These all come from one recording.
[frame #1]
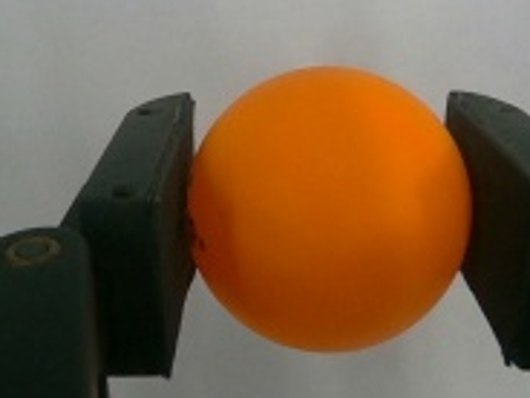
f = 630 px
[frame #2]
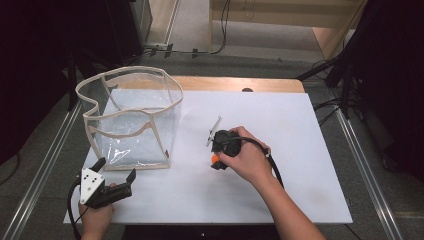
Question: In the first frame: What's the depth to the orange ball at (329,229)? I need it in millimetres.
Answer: 86 millimetres

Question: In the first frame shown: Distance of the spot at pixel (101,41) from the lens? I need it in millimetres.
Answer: 157 millimetres

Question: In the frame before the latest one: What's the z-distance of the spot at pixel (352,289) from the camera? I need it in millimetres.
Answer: 88 millimetres

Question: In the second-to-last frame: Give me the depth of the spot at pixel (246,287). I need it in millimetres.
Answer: 91 millimetres

